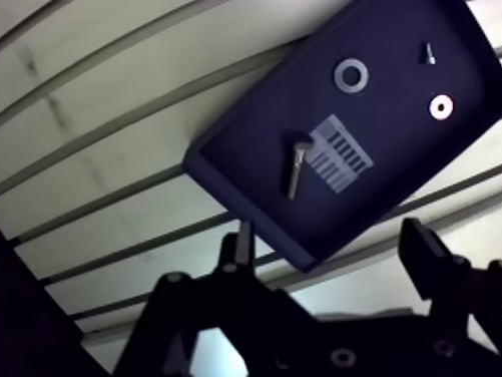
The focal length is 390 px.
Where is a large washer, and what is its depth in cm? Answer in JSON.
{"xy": [350, 74], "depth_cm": 24.1}
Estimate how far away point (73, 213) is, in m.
0.296
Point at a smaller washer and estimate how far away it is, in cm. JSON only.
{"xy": [440, 104], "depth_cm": 25.2}
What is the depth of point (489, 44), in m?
0.208
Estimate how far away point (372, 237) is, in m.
0.311
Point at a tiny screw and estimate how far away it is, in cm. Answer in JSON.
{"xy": [429, 52], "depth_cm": 23.0}
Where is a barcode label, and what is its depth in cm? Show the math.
Location: (343, 160)
Opposite edges: (315, 172), (353, 138)
Span in the image = √((353 - 315)² + (172 - 138)²) = 51 px
Real span ≈ 3.6 cm
Distance from the camera = focal length × real span / span in the image = 390 × 3.6 / 51 = 27.5 cm
